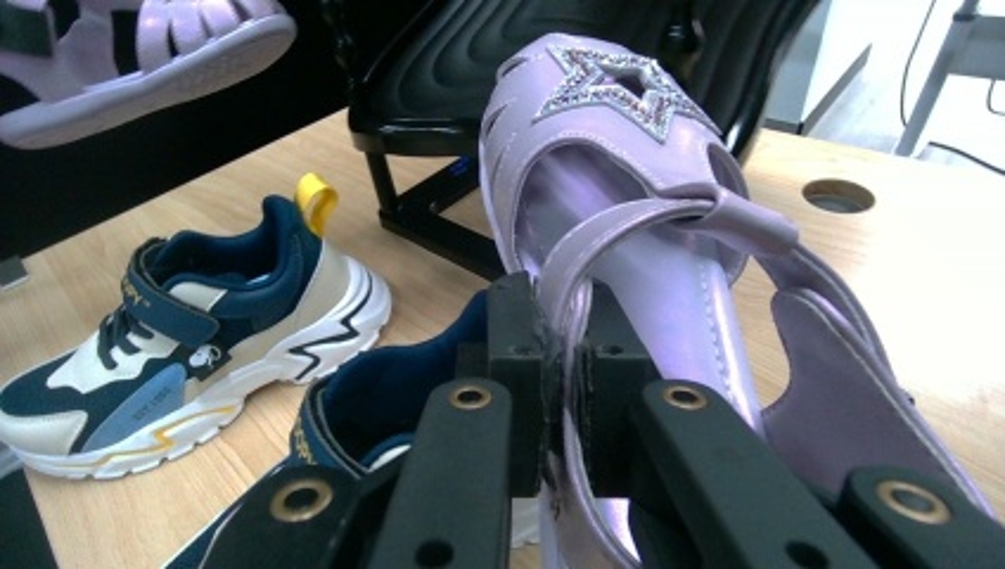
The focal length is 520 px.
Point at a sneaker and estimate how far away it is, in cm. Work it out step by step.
Pixel: (252, 307)
Edges: (133, 255), (227, 423)
Apparent size = √((227 - 133)² + (423 - 255)²) = 193 px
Real size ≈ 10.8 cm
Distance = focal length × real size / apparent size = 520 × 10.8 / 193 = 29.1 cm
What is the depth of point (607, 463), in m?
0.080
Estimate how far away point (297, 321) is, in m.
0.299
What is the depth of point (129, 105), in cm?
27.9
